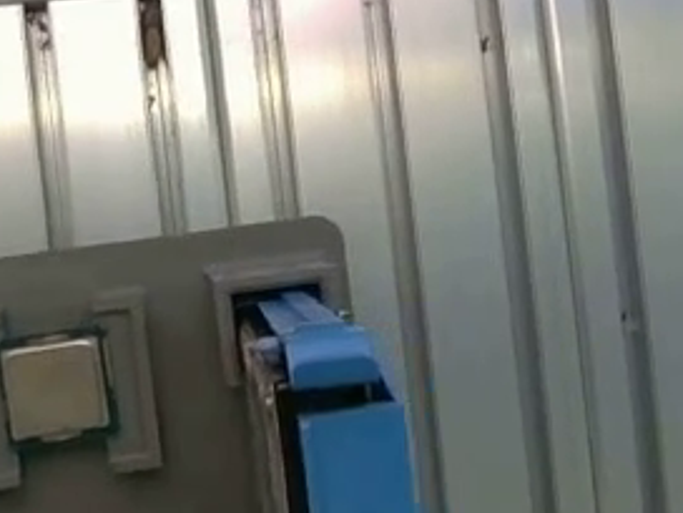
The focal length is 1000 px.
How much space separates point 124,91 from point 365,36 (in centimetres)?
8.7

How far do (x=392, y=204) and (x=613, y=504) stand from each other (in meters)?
0.133

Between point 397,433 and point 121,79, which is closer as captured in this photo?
point 397,433

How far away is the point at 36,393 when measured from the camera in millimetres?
319

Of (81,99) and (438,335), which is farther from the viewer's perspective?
(438,335)

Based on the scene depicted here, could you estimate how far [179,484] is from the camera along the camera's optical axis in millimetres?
338

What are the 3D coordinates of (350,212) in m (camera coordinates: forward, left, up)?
(0.353, -0.003, 0.016)

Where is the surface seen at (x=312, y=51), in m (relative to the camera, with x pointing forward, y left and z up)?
(0.349, 0.010, 0.072)

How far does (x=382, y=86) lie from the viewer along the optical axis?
358mm

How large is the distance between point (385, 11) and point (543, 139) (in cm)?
7.3

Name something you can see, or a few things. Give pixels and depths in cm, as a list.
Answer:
- processor chip (51, 388): 31.9 cm
- disk (332, 421): 19.3 cm

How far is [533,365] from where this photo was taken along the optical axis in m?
0.367

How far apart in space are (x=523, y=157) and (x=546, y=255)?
0.036 m

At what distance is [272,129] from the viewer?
350 millimetres

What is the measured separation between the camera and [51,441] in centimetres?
33.1

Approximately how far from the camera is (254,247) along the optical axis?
0.340m

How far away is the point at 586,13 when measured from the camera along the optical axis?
36.5cm

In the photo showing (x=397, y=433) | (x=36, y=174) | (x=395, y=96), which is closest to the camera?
(x=397, y=433)
